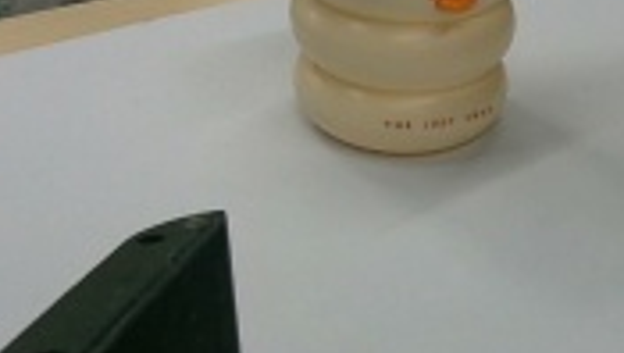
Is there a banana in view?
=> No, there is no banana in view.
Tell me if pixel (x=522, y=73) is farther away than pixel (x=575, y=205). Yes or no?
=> Yes
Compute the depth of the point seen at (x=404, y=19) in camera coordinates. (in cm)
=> ~31.7 cm
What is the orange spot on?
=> The rounded, ridged object.
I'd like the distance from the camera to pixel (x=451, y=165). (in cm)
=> ~35.2 cm
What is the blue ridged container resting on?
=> It's cream, not blue, and rests on a white surface.
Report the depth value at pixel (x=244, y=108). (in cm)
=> ~39.9 cm
